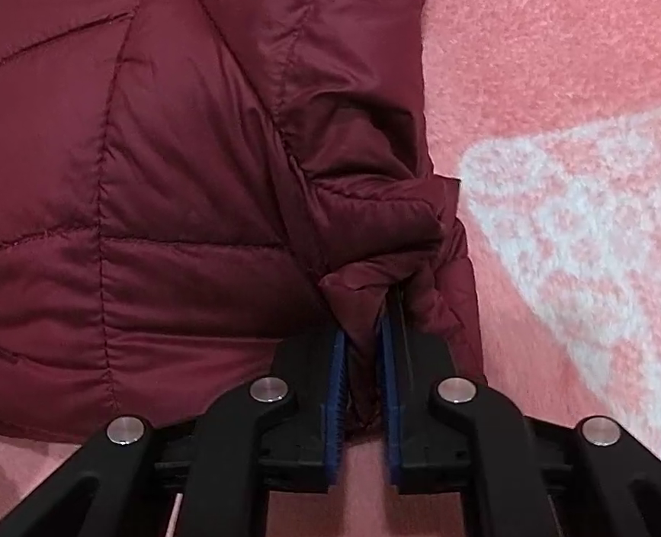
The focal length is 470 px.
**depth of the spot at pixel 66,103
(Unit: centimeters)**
~9.9cm

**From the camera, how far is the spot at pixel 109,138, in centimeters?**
~9.6cm

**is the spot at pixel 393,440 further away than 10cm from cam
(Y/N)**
N

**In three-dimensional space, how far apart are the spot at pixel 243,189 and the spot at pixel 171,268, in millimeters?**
~24mm

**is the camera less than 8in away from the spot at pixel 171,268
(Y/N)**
Y

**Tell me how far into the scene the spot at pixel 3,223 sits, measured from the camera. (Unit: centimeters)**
~10.1cm

